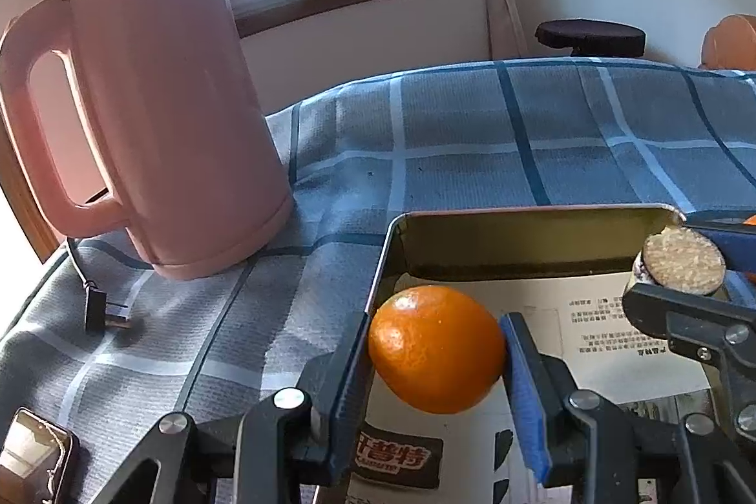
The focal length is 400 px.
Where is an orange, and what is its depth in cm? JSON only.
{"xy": [437, 347], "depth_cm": 9.6}
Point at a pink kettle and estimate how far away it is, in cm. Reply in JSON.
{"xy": [143, 33], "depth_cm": 16.8}
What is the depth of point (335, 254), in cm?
24.6
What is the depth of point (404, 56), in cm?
162.5
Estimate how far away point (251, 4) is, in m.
0.98
